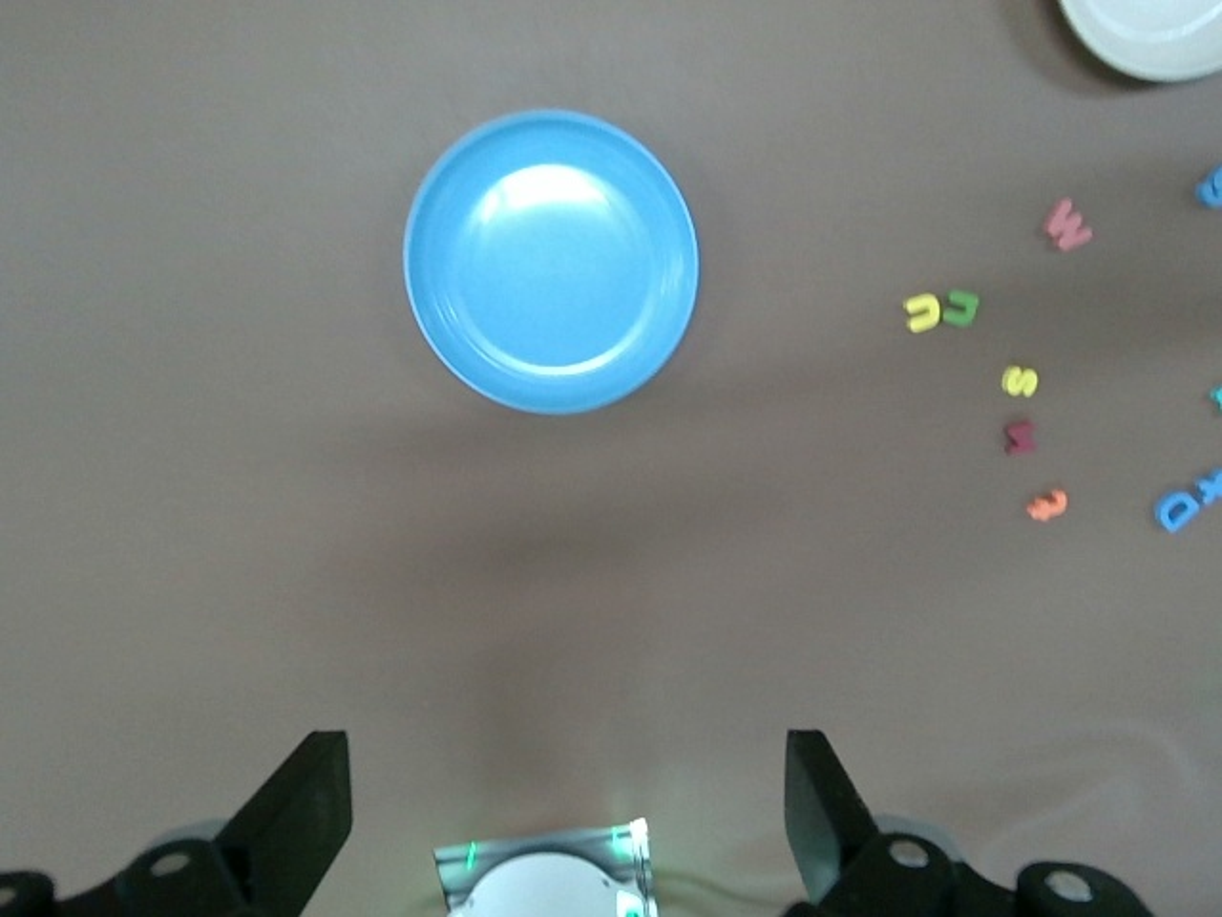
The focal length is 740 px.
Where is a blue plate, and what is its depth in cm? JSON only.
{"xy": [554, 258], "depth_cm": 51.5}
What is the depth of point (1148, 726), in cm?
69.1
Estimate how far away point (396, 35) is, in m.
0.469
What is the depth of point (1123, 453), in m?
0.601
